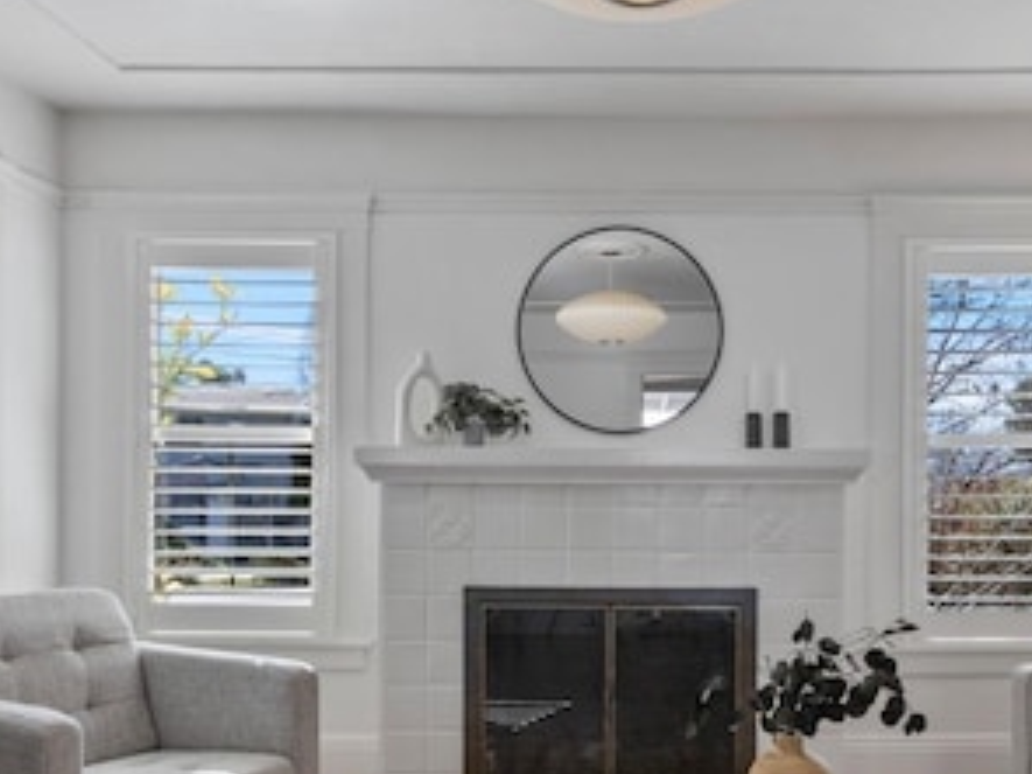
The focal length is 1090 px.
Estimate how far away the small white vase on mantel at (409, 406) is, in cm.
399.1
